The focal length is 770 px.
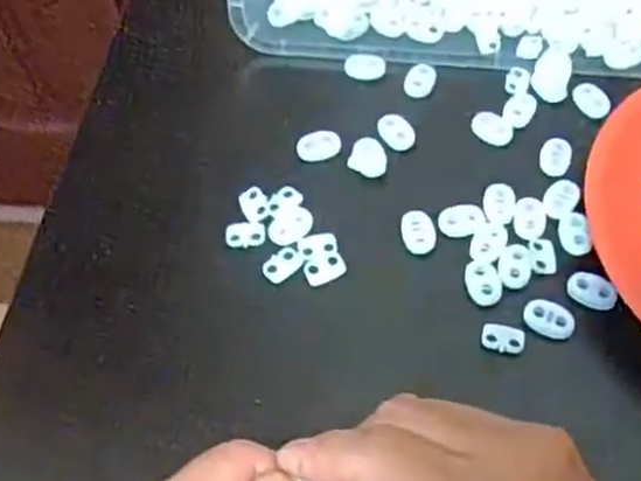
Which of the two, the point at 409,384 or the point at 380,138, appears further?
the point at 380,138

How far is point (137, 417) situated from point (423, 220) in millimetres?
159

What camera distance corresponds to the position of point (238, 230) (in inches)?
14.70

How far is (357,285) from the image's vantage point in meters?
0.36

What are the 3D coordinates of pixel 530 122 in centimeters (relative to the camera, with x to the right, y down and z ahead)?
(11.1, -6.2, 40.0)

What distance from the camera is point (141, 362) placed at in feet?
1.15

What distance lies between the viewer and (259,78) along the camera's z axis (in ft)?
1.39

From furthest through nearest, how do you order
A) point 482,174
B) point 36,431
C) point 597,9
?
point 597,9 > point 482,174 > point 36,431

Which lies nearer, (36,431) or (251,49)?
(36,431)

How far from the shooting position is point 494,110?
40.9 centimetres

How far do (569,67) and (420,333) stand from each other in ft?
0.57

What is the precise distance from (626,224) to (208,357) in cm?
20.3

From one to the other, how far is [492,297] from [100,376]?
0.586 feet

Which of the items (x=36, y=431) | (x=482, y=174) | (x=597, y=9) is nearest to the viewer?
(x=36, y=431)

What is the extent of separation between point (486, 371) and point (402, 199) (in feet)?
0.31

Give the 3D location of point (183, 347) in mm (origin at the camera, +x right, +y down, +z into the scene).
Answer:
(-62, 49, 352)

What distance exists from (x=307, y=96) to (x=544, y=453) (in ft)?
0.84

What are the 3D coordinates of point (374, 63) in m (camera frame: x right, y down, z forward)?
(0.030, -0.098, 0.427)

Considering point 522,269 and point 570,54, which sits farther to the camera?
point 570,54

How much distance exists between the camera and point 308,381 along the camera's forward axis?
344 mm

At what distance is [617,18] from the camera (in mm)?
424

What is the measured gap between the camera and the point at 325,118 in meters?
0.41

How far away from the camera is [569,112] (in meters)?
0.40
